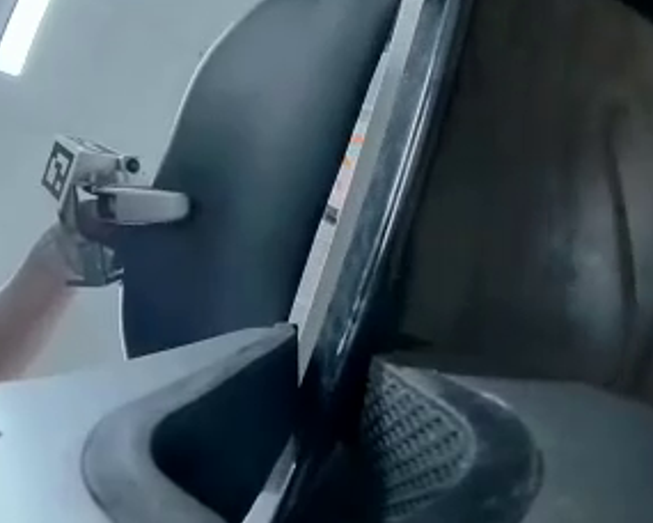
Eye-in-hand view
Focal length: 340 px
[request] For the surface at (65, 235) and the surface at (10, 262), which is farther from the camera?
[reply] The surface at (10, 262)
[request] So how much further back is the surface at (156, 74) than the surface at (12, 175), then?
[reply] 1.02 m
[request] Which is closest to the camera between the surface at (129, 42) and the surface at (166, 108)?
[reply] The surface at (129, 42)
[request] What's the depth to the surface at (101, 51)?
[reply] 2.50 m
